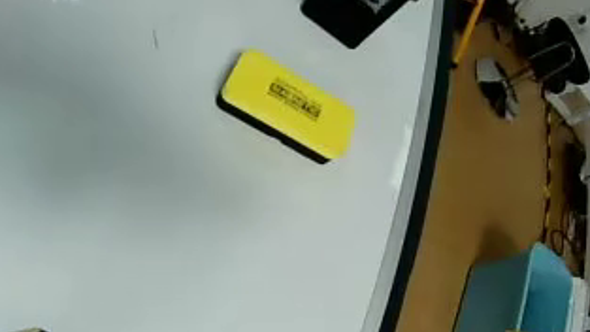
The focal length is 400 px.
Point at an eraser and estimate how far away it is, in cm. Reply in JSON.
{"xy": [285, 106], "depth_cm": 30.6}
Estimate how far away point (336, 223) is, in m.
0.33
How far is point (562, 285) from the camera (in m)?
1.23
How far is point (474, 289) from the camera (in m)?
1.34
